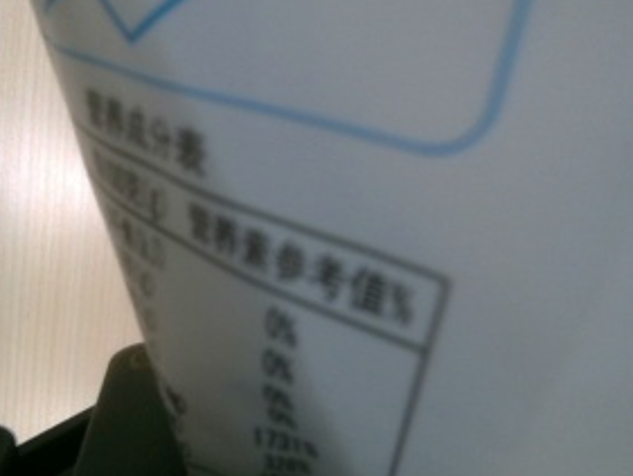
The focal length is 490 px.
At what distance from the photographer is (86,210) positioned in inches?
11.29

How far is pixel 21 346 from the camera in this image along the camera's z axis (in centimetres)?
23.3

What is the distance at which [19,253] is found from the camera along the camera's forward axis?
219 mm

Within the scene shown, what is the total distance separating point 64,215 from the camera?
0.259m

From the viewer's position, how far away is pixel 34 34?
0.673 ft

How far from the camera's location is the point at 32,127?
8.39 inches

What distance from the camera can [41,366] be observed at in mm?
258

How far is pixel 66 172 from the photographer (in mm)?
255
